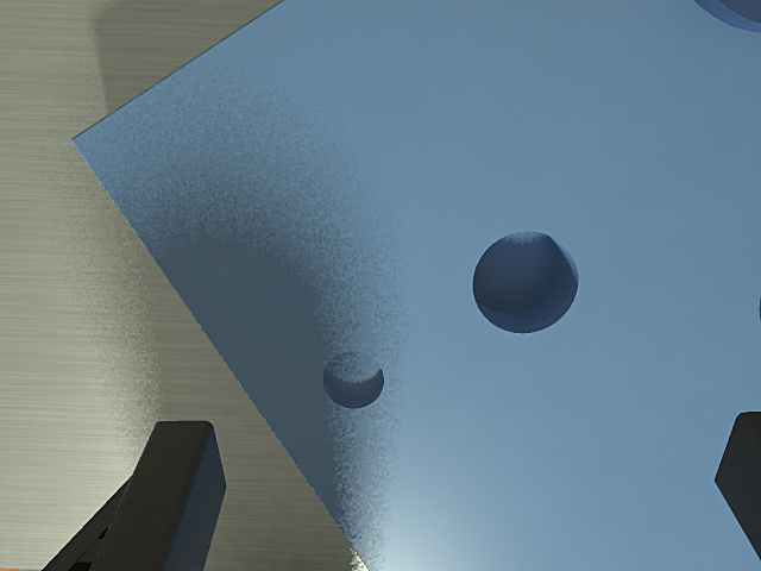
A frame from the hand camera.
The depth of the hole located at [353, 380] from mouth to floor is 0.004 meters.
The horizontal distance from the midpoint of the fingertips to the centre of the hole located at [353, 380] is 0.025 meters.
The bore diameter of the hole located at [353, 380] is 0.015 meters.
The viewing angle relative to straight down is 14 deg.
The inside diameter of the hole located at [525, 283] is 0.024 meters.
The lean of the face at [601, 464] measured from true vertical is 90 deg.
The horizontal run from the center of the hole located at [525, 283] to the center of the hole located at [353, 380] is 0.046 meters.
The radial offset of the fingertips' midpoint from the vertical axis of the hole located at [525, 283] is 0.021 meters.
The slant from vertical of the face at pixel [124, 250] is 90 deg.
